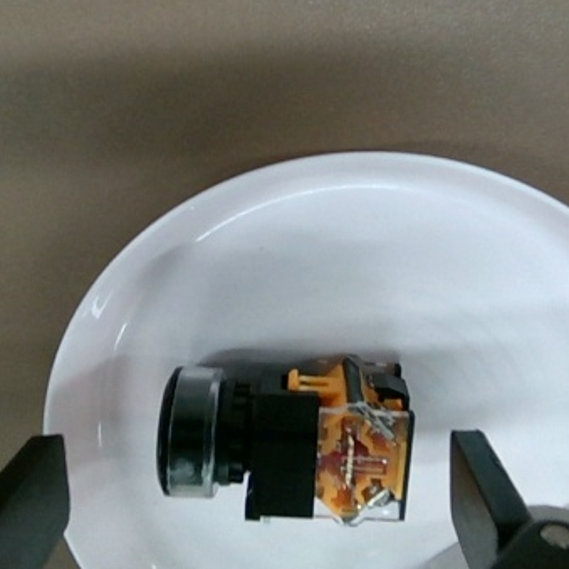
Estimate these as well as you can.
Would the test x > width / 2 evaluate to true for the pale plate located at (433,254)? Yes.
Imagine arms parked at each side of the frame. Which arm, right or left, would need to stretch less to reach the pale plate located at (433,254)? Right.
